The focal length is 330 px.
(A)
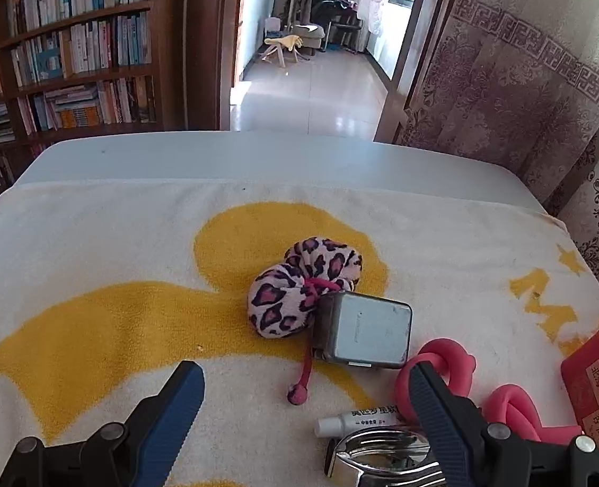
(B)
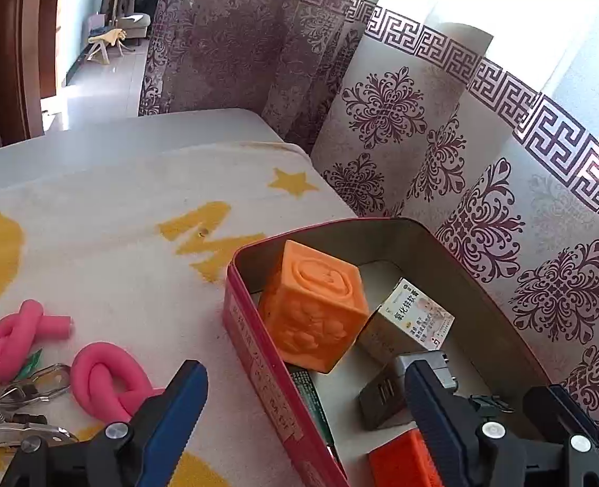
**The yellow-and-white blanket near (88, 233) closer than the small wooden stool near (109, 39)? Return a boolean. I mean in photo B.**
true

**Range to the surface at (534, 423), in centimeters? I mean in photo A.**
15.3 centimeters

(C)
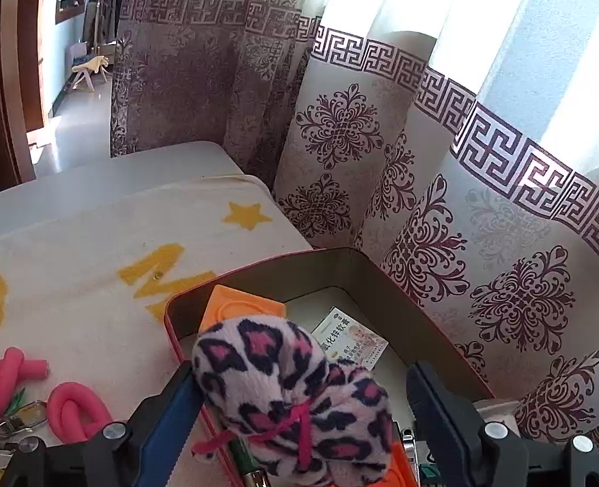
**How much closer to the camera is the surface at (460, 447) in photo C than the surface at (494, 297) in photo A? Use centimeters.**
19.3 centimeters

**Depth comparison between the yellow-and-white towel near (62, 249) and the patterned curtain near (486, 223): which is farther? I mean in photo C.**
the yellow-and-white towel

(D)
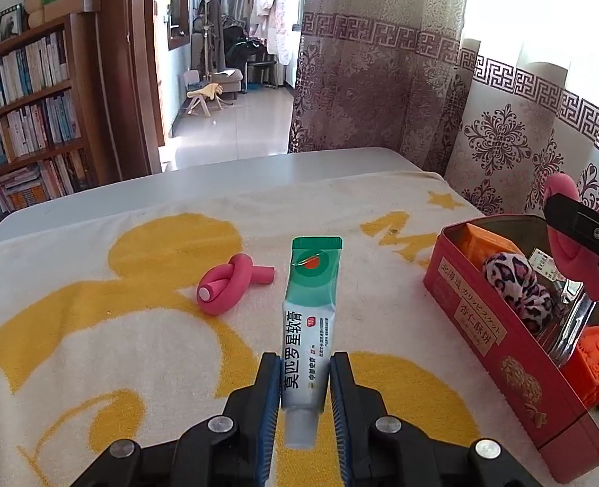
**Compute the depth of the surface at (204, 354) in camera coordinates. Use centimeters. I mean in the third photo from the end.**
20.0 centimeters

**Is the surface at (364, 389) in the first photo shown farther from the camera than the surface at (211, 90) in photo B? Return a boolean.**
false

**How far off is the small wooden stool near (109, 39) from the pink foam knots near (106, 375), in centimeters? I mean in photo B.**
332.5 centimeters

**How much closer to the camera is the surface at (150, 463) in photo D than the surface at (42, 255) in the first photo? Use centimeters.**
16.5 centimeters

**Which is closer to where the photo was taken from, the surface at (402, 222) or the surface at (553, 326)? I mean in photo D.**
the surface at (553, 326)

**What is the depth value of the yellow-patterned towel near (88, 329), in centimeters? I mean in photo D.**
24.1 centimeters

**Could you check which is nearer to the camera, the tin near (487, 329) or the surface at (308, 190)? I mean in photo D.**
the tin near (487, 329)

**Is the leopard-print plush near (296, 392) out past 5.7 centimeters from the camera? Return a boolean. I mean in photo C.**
true

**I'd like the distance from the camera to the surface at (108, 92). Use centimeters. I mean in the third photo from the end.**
198.1 centimeters

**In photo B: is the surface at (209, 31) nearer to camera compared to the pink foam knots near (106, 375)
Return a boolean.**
false

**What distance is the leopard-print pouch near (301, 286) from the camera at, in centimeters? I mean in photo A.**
19.9 centimeters

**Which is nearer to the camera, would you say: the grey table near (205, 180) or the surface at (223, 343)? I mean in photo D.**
the surface at (223, 343)

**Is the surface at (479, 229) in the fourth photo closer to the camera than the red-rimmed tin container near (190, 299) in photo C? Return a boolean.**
false

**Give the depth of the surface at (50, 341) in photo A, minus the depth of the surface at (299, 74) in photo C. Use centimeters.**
-26.2 centimeters

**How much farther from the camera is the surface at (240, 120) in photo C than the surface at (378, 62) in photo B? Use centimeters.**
7.8 centimeters

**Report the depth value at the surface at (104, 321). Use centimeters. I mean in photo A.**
19.4 centimeters

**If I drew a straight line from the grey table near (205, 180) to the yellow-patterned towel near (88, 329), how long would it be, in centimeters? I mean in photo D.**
29.8 centimeters

